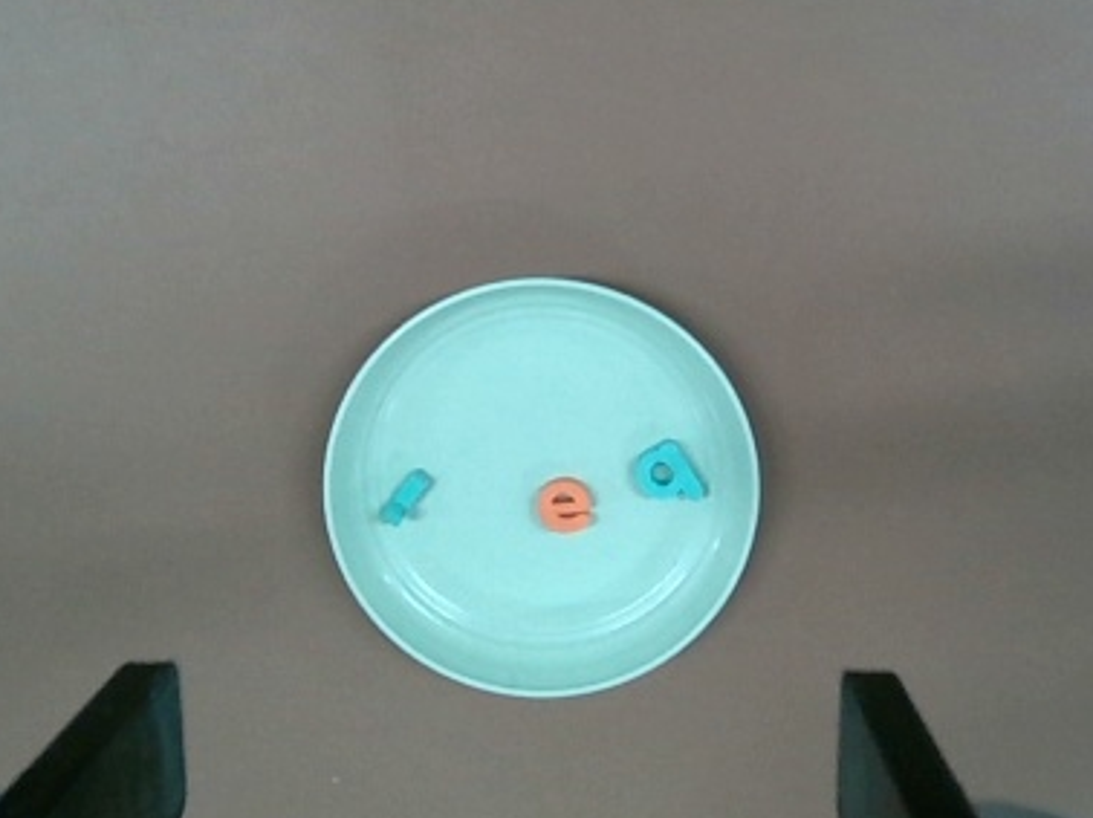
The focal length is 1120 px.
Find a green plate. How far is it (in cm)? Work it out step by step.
Pixel: (519, 385)
Edge pixels: (325, 487), (759, 487)
Size in pixels = 759 − 325 = 434 px
Real size ≈ 19.9 cm
Distance = focal length × real size ÷ size in pixels = 1120 × 19.9 ÷ 434 = 51.4 cm
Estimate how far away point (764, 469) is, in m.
0.532
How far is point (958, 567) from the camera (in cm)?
53.8
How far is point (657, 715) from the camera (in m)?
0.551
